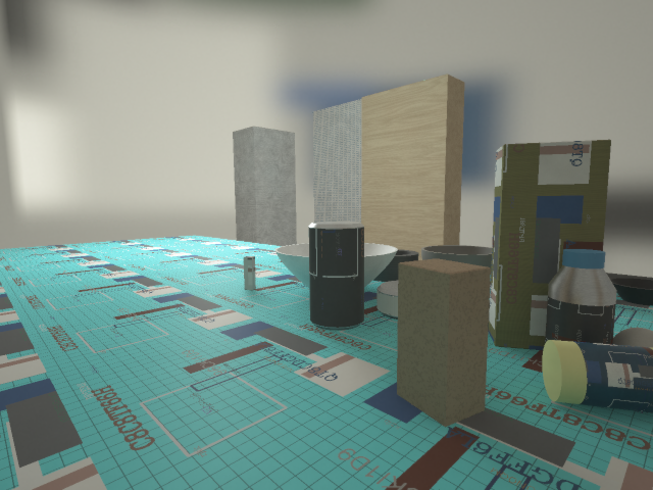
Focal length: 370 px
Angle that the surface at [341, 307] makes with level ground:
90 degrees
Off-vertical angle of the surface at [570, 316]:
0 degrees
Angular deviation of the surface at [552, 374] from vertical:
0 degrees
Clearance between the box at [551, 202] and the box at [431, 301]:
11 cm
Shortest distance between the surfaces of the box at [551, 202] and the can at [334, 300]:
14 cm
